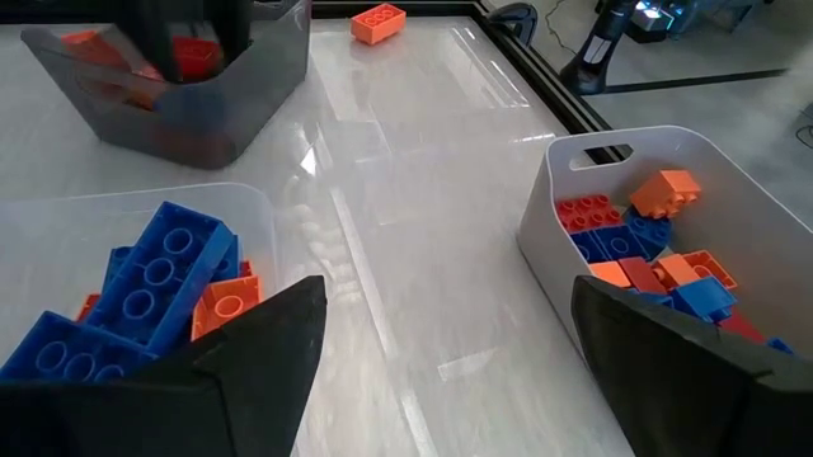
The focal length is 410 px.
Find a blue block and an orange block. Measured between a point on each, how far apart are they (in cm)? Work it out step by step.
Blue block: pixel (142, 310), depth ~ 18.6 cm
Orange block: pixel (670, 189), depth ~ 29.4 cm
Offset in the image plane ~ 31.6 cm
Depth offset = 29.4 - 18.6 = 10.8 cm
Total distance = sqrt(offset in the image plane**2 + depth offset**2) = sqrt(31.6**2 + 10.8**2) = 33.4 cm
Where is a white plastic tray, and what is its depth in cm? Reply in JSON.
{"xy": [738, 224], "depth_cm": 28.0}
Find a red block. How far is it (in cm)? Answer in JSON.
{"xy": [642, 277], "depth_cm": 27.1}
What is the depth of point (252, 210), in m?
0.31
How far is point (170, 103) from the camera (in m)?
0.28
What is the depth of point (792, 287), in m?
0.26
